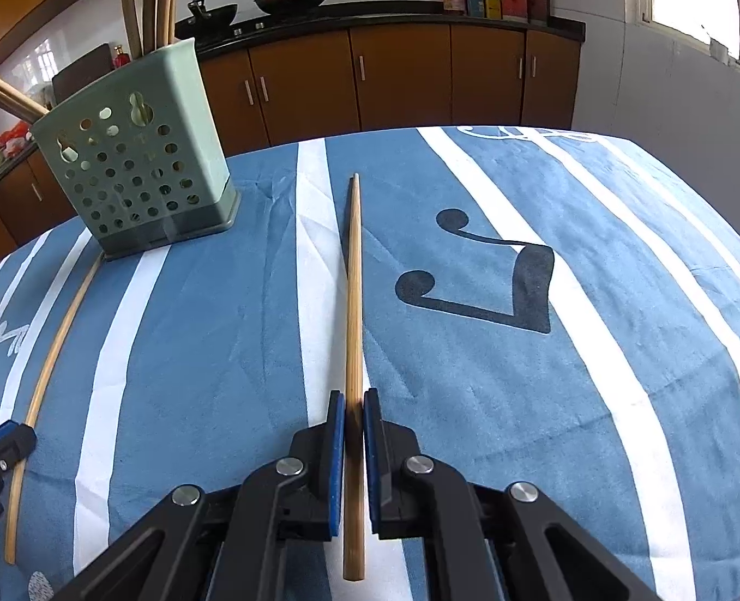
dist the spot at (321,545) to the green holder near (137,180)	24.1 cm.
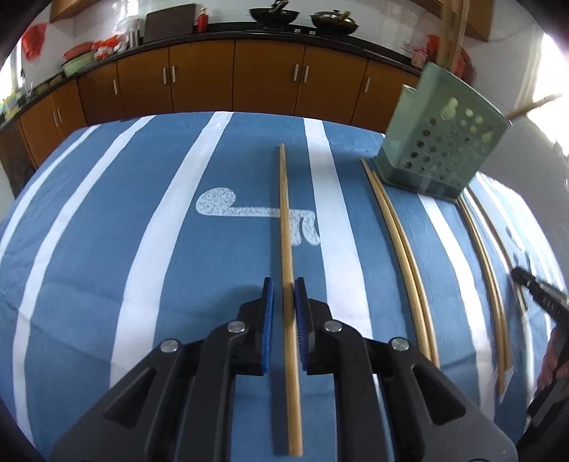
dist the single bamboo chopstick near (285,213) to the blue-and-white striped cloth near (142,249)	11.0 cm.
